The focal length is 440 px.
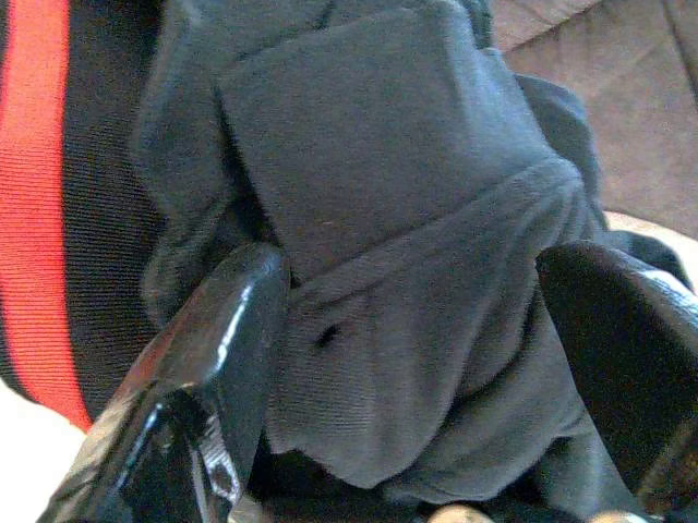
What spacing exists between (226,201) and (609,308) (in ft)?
0.268

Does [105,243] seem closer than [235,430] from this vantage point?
No

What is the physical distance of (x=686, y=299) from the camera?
0.068 m

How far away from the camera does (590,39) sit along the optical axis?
0.665m

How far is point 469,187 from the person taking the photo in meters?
0.114

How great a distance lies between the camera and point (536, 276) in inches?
4.68

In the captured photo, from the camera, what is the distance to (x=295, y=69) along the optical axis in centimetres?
10.6

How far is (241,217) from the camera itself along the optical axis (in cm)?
10.5

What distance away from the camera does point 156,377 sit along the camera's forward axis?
57 mm

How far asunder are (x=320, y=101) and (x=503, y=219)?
56mm

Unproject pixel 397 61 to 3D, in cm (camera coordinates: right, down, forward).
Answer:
(1.3, -5.2, 11.5)

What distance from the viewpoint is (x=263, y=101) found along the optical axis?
0.339 feet

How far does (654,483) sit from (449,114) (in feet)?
0.297

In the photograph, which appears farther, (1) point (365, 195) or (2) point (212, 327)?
(1) point (365, 195)

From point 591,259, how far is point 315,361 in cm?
6.4

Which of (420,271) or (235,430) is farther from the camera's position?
(420,271)

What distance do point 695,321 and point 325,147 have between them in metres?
0.080

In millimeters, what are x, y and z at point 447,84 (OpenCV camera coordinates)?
(26, -47, 118)

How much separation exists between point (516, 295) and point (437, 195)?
0.036 meters

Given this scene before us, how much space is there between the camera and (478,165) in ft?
0.380

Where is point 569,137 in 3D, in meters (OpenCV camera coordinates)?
(0.116, -0.063, 0.229)
